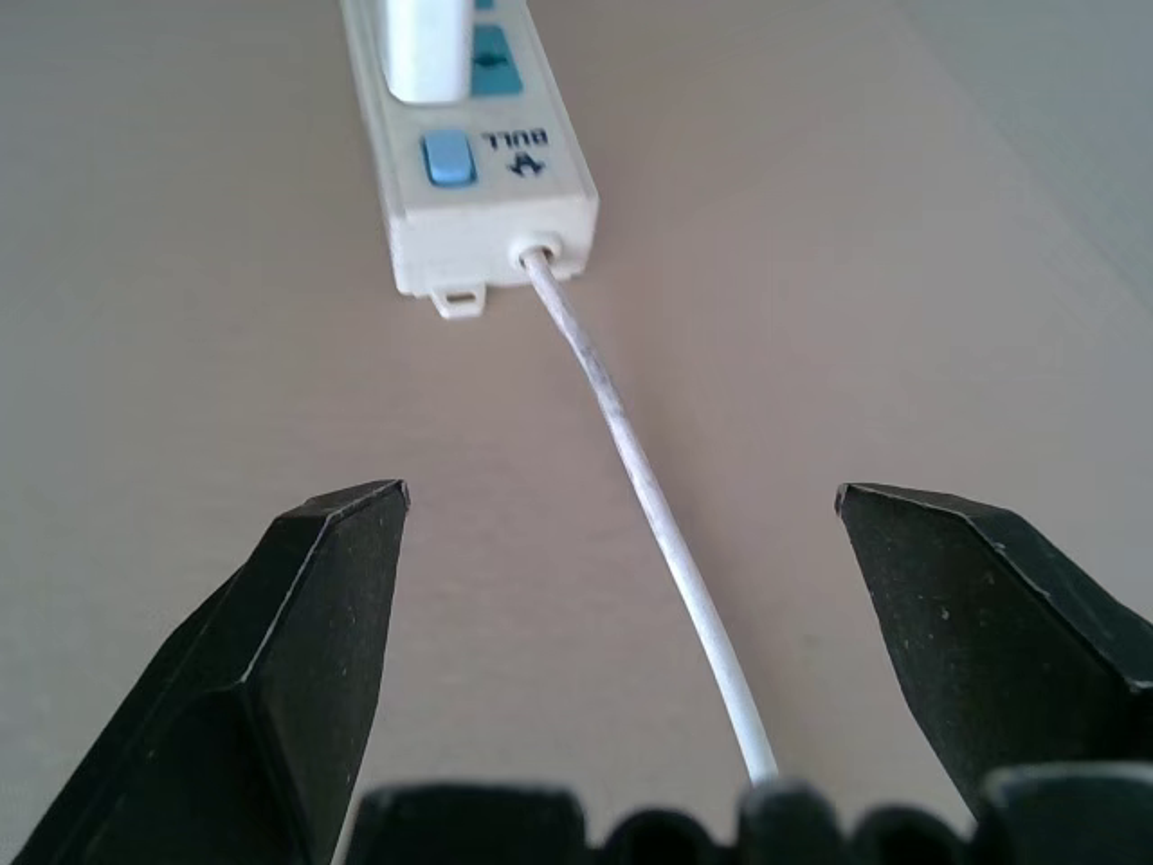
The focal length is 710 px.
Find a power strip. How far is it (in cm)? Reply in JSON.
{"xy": [481, 175], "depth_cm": 19.3}
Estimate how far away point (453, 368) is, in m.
0.213
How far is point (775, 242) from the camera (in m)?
0.258
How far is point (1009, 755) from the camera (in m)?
0.069
